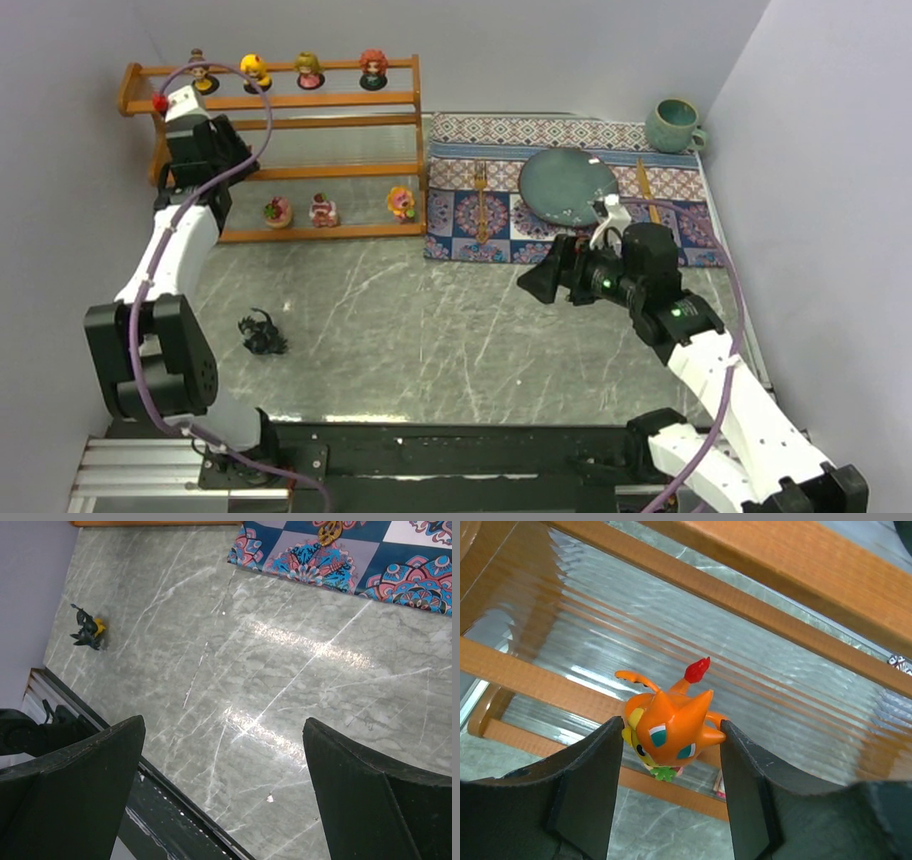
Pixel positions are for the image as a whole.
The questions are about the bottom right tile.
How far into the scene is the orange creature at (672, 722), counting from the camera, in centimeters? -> 13.0 centimeters.
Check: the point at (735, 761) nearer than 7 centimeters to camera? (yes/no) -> No.
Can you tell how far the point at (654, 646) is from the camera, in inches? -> 14.6 inches.
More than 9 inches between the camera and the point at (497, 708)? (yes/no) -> Yes.
